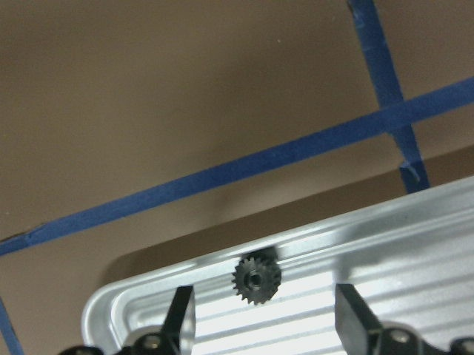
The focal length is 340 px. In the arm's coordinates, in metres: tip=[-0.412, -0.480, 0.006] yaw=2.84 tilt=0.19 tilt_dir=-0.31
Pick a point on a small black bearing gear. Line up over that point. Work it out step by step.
Small black bearing gear: at (257, 275)
Where the gripper would land: (264, 303)
Error right in the image ≈ -0.003 m
Error up in the image ≈ 0.014 m
Image right, in the arm's axes = (cos(yaw), sin(yaw)) = (cos(2.84), sin(2.84)) = (-0.955, 0.297)
Image up, in the arm's axes = (-sin(yaw), cos(yaw)) = (-0.297, -0.955)
Move = error right × image right + error up × image up = -0.003 × (-0.955, 0.297) + 0.014 × (-0.297, -0.955) = (-0.001, -0.014) m
Target = tip + move = (-0.412, -0.480) + (-0.001, -0.014) = (-0.413, -0.494) m
Length of the move = √((-0.001)² + (-0.014)²) = 0.014 m
Already lined up (within 0.02 m)? 0.014 < 0.02, so yes
